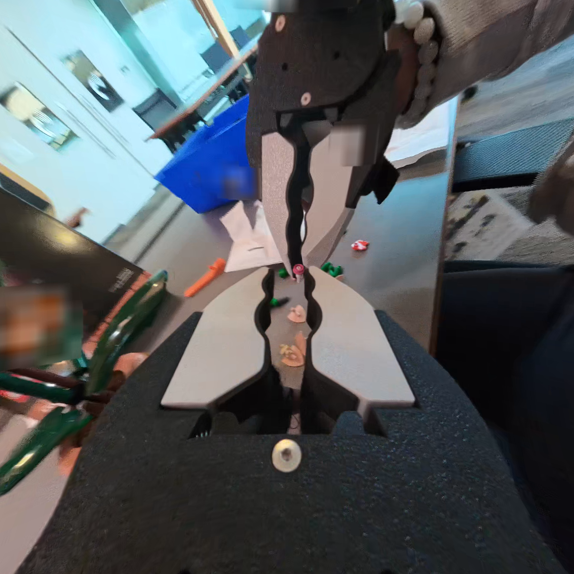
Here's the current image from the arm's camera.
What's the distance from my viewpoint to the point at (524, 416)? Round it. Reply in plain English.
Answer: From where the picture was taken, the point at (524, 416) is about 0.20 meters away.
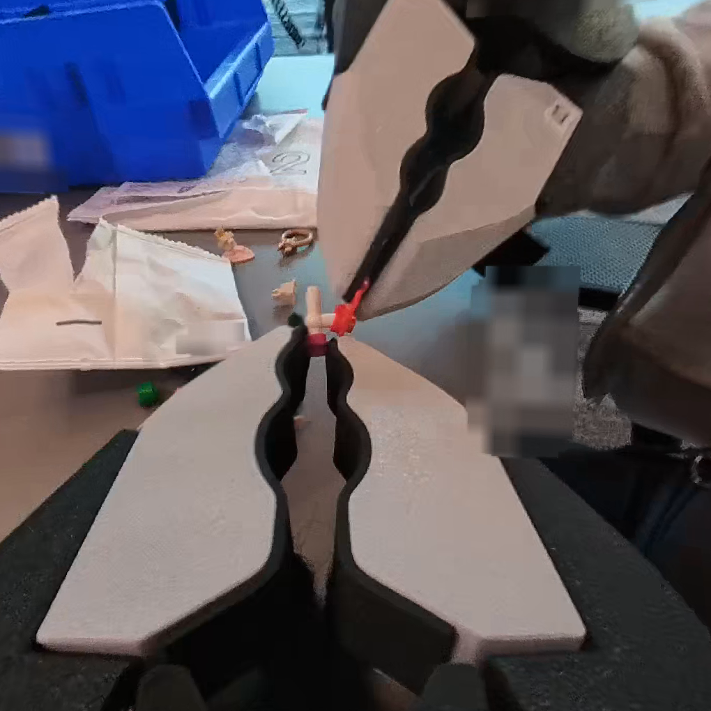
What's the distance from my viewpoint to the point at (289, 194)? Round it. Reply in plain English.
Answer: From where the picture was taken, the point at (289, 194) is about 0.34 meters away.
